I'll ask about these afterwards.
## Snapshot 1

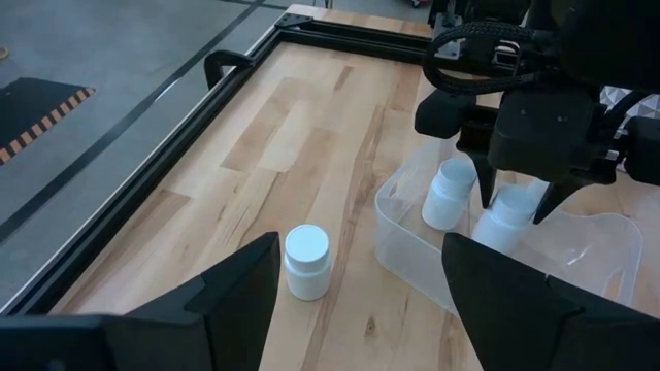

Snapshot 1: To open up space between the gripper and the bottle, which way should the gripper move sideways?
left
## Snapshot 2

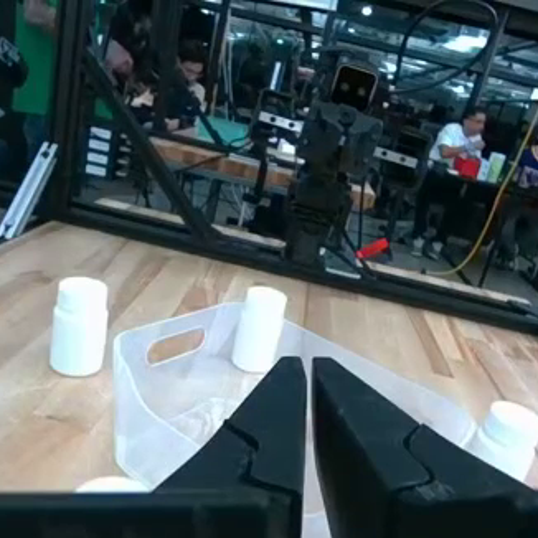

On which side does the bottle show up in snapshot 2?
left
